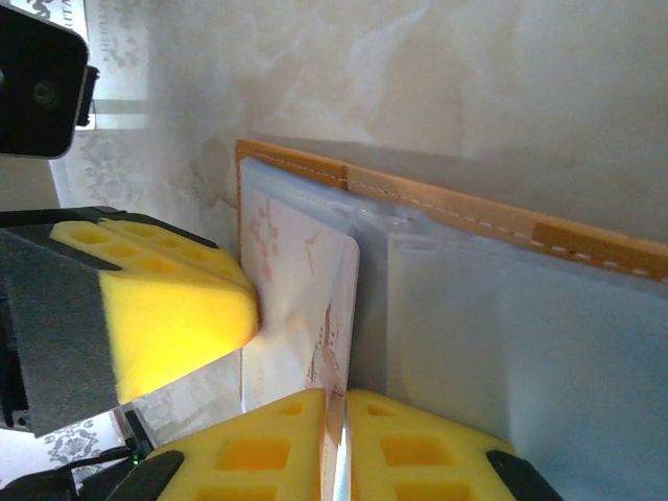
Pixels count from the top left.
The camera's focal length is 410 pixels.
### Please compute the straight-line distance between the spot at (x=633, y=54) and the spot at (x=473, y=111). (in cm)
About 2.3 cm apart.

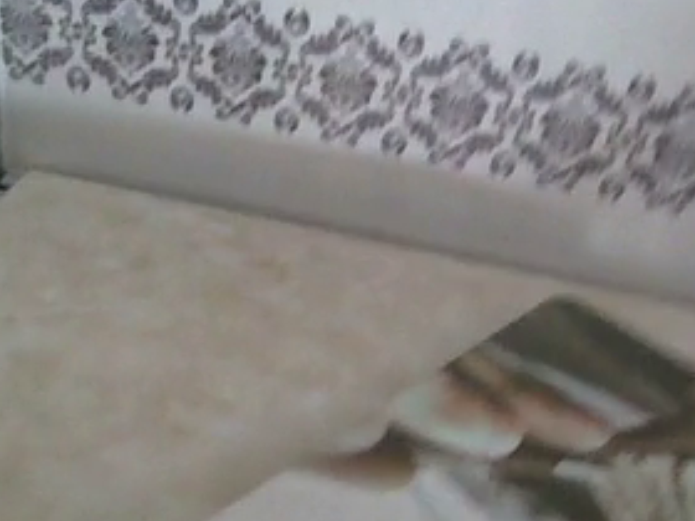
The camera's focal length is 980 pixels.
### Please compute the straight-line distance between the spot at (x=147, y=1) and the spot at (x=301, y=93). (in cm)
About 9.2 cm apart.

